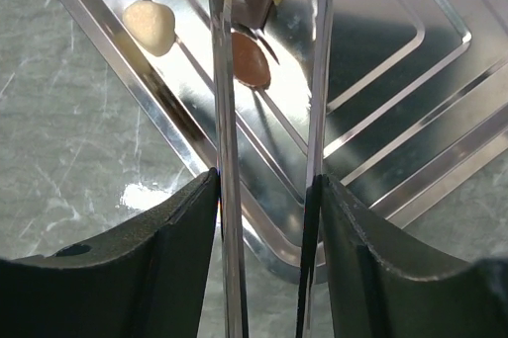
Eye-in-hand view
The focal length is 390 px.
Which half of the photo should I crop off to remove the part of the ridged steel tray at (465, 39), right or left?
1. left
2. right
2.
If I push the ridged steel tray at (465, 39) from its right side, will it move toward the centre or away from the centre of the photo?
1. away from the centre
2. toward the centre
2.
